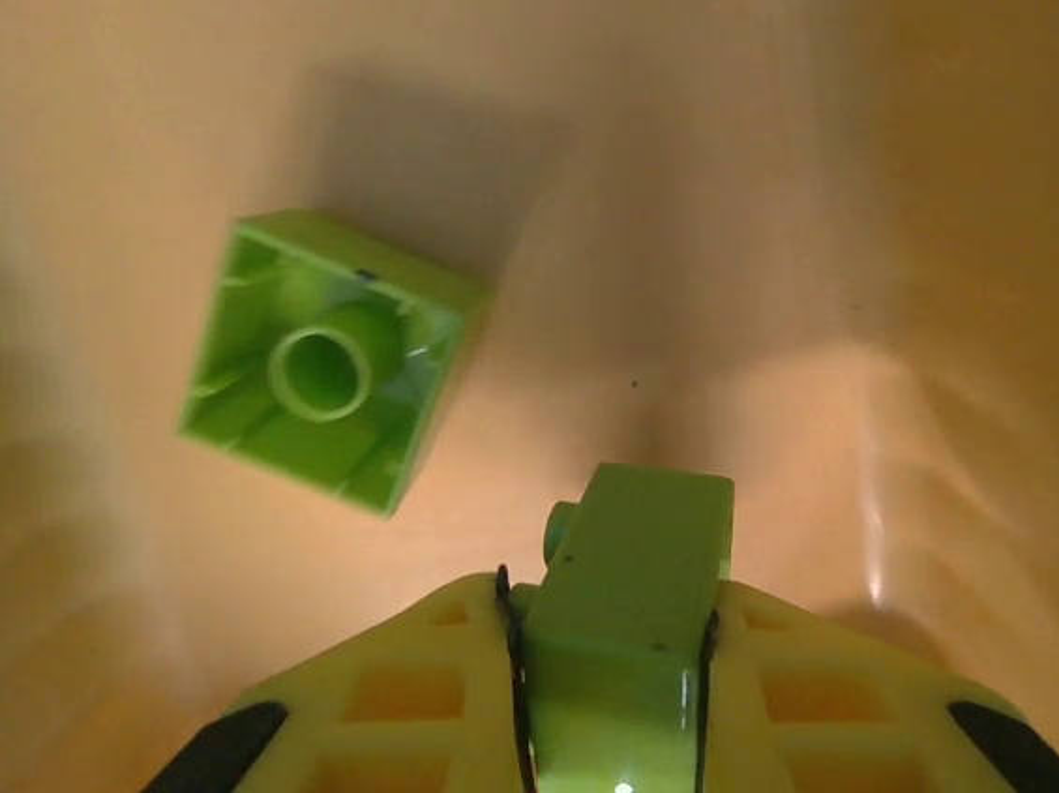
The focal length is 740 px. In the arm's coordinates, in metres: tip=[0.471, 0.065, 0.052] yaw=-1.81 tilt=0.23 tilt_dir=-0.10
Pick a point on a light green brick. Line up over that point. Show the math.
Light green brick: pixel (634, 550)
Going straight down, the gripper lands at: (613, 623)
Gap right in the picture ≈ 0.003 m
Gap up in the picture ≈ 0.013 m
Picture right, in the arm's axes = (cos(yaw), sin(yaw)) = (cos(-1.81), sin(-1.81)) = (-0.237, -0.972)
Picture up, in the arm's axes = (-sin(yaw), cos(yaw)) = (0.972, -0.237)
Move = gap right * picture right + gap up * picture up = 0.003 * (-0.237, -0.972) + 0.013 * (0.972, -0.237) = (0.012, -0.006) m
Target = tip + move = (0.471, 0.065) + (0.012, -0.006) = (0.483, 0.059) m
Distance to move = sqrt(0.012^2 + (-0.006)^2) = 0.013 m
Lined up already (within 0.02 m)? 0.013 < 0.02, so yes
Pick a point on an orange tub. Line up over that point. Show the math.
Orange tub: pixel (900, 175)
Going straight down, the gripper lands at: (613, 623)
Gap right in the picture ≈ 0.041 m
Gap up in the picture ≈ 0.055 m
Picture right, in the arm's axes = (cos(yaw), sin(yaw)) = (cos(-1.81), sin(-1.81)) = (-0.237, -0.972)
Picture up, in the arm's axes = (-sin(yaw), cos(yaw)) = (0.972, -0.237)
Move = gap right * picture right + gap up * picture up = 0.041 * (-0.237, -0.972) + 0.055 * (0.972, -0.237) = (0.044, -0.053) m
Target = tip + move = (0.471, 0.065) + (0.044, -0.053) = (0.515, 0.012) m
Distance to move = sqrt(0.044^2 + (-0.053)^2) = 0.069 m
Lined up already (within 0.02 m)? 0.069 >= 0.02, so no
